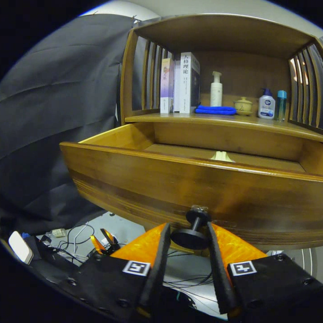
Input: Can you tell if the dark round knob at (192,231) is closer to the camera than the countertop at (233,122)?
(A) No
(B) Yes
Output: B
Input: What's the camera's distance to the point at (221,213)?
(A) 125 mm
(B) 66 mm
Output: A
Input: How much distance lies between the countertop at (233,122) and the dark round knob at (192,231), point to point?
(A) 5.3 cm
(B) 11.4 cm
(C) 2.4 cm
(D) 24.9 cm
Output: D
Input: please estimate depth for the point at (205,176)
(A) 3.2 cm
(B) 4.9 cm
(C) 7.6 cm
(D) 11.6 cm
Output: D
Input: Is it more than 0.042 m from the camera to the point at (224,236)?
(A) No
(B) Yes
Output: B
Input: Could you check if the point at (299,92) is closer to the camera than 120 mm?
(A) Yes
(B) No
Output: B
